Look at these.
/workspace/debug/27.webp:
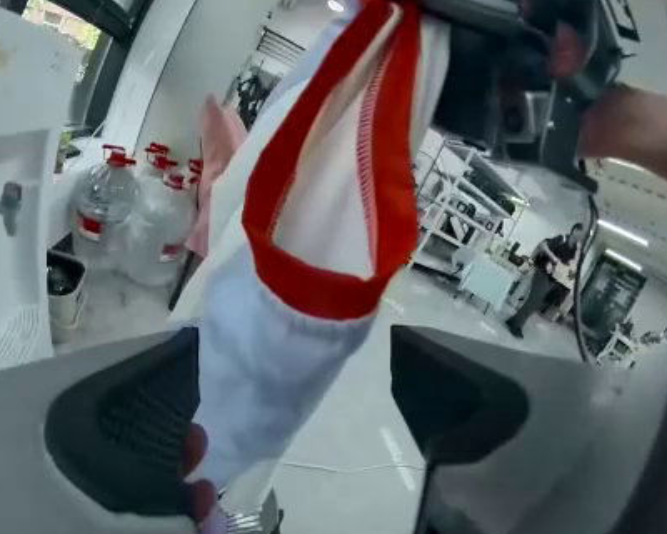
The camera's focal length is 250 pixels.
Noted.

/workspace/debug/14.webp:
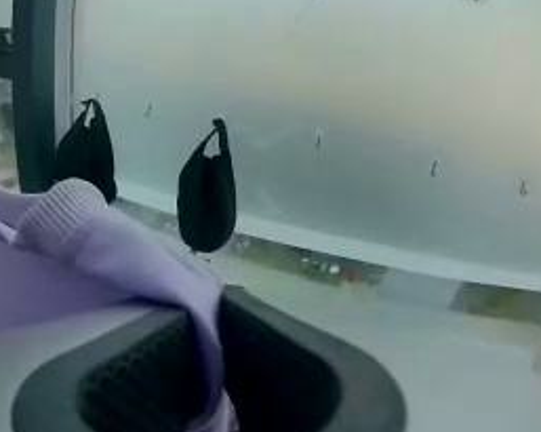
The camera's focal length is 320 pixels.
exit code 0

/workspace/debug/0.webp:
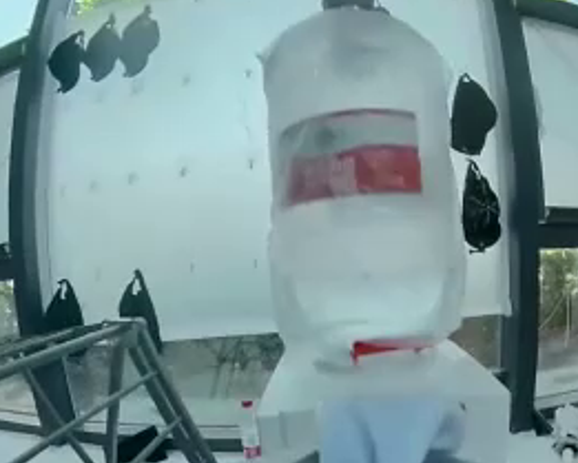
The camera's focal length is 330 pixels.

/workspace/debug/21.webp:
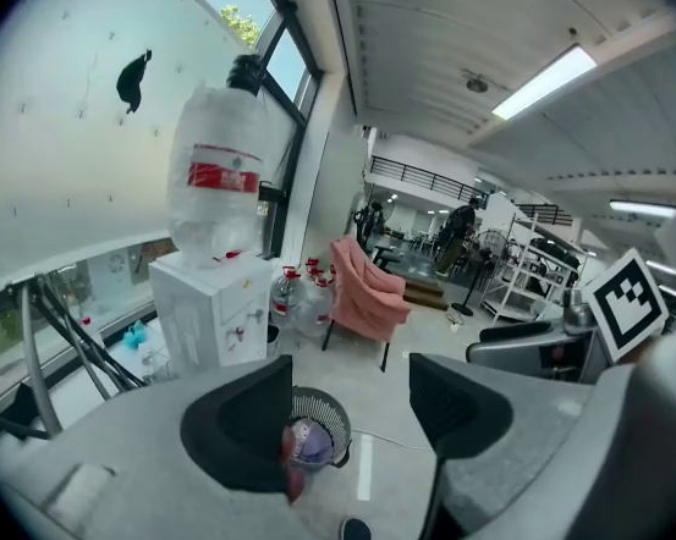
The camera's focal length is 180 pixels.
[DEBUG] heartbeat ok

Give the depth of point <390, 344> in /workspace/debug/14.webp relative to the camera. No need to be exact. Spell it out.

seven hundred seventy-nine millimetres

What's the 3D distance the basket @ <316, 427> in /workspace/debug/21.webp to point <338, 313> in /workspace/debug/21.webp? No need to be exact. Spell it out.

seven hundred thirty-five millimetres

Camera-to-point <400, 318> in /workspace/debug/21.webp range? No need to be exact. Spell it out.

one thousand one hundred ninety-four millimetres

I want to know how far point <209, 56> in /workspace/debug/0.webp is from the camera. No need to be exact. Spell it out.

one thousand one hundred twenty-two millimetres

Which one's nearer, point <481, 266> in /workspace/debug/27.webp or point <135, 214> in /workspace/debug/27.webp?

point <135, 214> in /workspace/debug/27.webp

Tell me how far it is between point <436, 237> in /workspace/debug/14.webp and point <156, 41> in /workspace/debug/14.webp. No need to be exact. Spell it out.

six hundred seventy-four millimetres

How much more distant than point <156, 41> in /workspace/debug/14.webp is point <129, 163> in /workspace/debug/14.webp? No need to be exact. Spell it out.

one hundred forty-two millimetres

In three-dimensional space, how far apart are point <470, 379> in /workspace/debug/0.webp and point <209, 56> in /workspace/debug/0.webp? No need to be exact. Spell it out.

one thousand two hundred eight millimetres

